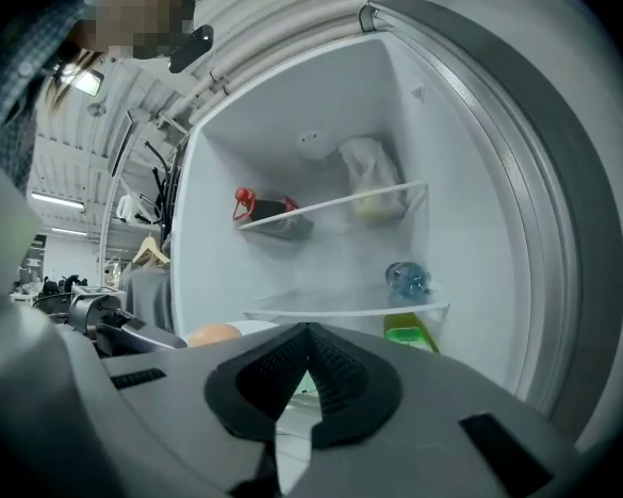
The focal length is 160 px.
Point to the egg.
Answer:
(215,333)

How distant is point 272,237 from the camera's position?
488 mm

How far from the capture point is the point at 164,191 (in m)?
0.986

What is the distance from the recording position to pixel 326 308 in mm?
551

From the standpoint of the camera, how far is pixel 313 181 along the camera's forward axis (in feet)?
1.741

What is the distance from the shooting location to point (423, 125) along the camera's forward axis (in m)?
0.172

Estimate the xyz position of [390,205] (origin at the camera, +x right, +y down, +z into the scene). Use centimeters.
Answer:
(18.2, -10.0, 34.6)

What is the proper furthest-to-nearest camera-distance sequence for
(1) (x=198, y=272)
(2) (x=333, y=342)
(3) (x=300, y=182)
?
1. (3) (x=300, y=182)
2. (1) (x=198, y=272)
3. (2) (x=333, y=342)

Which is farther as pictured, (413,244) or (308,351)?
(413,244)

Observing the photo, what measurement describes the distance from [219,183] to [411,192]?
16.45 inches

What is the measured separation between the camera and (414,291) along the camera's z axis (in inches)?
11.27

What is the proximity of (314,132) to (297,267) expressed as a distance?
1.457 ft

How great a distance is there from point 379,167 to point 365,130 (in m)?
0.103

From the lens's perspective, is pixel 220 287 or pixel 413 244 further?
pixel 413 244

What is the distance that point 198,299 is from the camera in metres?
0.251

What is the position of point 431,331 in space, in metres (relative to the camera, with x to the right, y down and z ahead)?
(0.249, 0.170, 0.268)

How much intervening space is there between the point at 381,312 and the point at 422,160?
261mm

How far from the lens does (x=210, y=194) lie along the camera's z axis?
0.303 m
